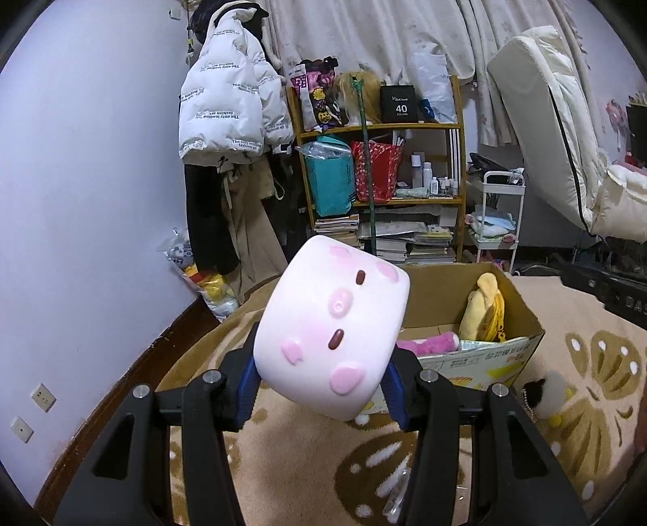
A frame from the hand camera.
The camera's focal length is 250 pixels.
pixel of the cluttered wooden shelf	(x=380, y=170)
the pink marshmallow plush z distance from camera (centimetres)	8.0
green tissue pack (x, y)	Not in the image
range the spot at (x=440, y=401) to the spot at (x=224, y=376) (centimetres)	7.1
